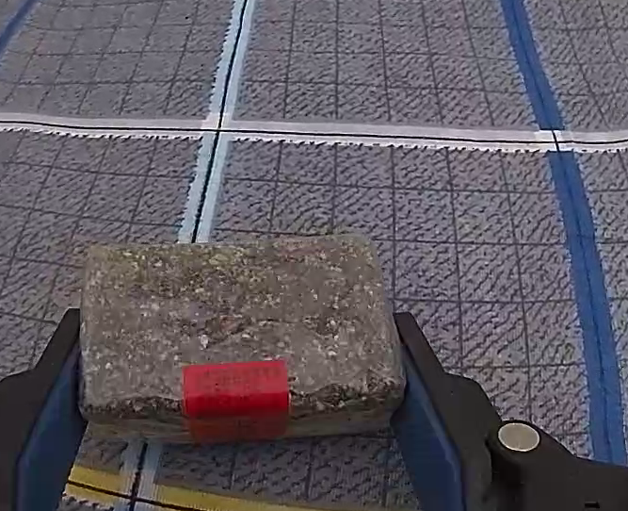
For this image, determine the depth of point [374, 95]. A rough figure will do. Answer in a sentence.
Along the camera's viewing axis, point [374, 95] is 17 cm out.
Estimate depth: the red label at pixel [236, 391]. A rough figure will do. Answer in a sentence.
Measured from the camera, the red label at pixel [236, 391] is 9 cm away.
Is point [129, 24] more distant from the camera than 40 cm?
No
